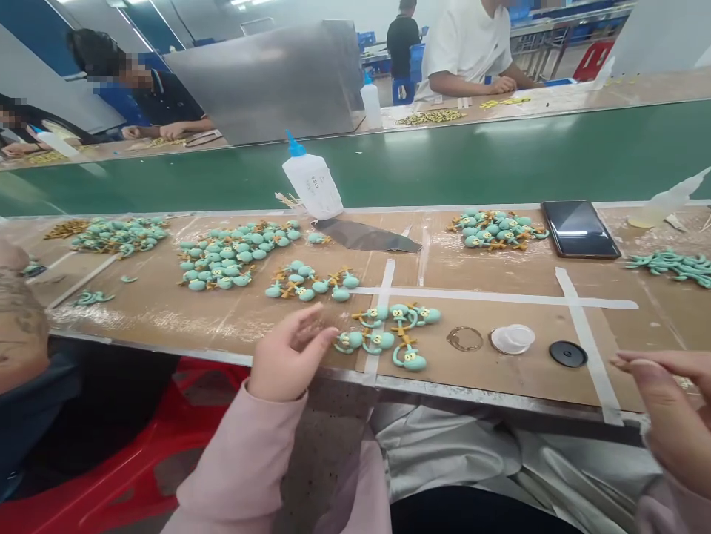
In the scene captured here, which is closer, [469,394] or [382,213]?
[469,394]

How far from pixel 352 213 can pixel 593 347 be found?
1.586ft

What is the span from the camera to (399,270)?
38.6cm

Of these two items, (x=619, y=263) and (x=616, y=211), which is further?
(x=616, y=211)

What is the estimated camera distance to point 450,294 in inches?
12.96

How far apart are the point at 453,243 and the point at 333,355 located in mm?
300

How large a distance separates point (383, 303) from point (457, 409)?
0.750ft

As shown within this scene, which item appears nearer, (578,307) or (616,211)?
(578,307)

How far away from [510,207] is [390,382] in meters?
0.443

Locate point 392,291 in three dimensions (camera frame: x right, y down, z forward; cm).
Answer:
(5.9, 4.8, 35.6)

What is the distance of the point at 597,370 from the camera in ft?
0.740

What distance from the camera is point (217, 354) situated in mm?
373

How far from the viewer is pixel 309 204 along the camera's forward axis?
0.485 m

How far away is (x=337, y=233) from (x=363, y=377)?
0.338m

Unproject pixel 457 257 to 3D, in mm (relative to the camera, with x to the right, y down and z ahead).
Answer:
(170, -22, 375)

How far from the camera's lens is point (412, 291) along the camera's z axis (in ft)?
1.137

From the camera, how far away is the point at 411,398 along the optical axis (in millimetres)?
341

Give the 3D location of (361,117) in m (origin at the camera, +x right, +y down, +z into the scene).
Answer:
(0.027, -0.825, 0.977)

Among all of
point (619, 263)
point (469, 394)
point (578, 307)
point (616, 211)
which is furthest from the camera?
point (616, 211)

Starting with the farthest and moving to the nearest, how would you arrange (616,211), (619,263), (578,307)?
1. (616,211)
2. (619,263)
3. (578,307)

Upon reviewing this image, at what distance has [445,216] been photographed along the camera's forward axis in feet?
1.470

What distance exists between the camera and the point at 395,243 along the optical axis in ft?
1.391

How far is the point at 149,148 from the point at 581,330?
2.021m
